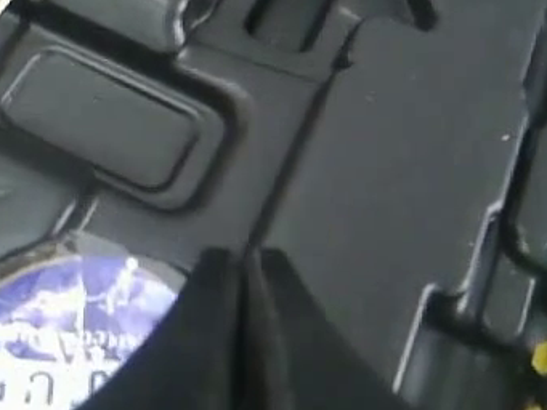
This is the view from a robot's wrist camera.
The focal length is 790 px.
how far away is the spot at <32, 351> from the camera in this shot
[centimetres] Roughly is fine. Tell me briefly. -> It's roughly 13cm from the lens.
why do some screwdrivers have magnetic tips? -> The magnet holds steel screws on the tip so they're easier to place and less likely to drop.
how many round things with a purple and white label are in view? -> just one
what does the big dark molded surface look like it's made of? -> It looks like molded black plastic.
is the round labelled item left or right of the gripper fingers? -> left
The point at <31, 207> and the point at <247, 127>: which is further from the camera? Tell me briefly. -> The point at <247, 127>, by depth.
